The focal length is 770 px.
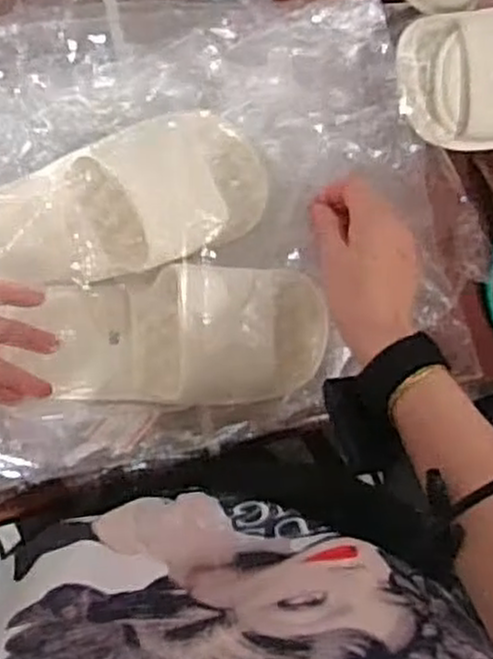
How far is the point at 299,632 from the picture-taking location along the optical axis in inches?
11.33

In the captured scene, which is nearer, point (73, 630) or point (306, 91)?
point (73, 630)

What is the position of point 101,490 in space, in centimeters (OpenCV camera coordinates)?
(-10.0, 11.1, 52.7)

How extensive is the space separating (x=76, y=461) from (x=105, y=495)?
0.034 m

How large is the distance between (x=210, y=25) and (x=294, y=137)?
96 millimetres

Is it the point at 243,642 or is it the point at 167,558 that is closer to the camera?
the point at 243,642

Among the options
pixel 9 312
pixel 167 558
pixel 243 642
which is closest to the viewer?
pixel 243 642

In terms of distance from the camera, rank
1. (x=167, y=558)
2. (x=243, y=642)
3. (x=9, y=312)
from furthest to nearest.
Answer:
(x=9, y=312)
(x=167, y=558)
(x=243, y=642)

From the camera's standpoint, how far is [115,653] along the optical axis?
0.903ft

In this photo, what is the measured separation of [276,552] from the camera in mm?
392

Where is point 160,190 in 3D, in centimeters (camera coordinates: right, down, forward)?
(-5.7, -9.1, 52.0)

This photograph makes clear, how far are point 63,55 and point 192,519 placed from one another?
0.333 meters

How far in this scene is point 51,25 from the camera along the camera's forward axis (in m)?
0.552

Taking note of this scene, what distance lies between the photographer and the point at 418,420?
0.463 metres

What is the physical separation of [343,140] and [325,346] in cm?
14.8

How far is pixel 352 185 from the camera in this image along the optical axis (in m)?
0.547

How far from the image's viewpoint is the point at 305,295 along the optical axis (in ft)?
1.892

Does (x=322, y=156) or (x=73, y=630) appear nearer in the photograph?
(x=73, y=630)

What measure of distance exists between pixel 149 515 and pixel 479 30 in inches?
16.17

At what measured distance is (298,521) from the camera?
1.420 ft

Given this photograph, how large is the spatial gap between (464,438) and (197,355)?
0.183m

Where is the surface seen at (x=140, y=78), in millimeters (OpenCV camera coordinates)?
(-73, -173, 553)

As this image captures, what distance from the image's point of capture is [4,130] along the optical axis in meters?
0.555
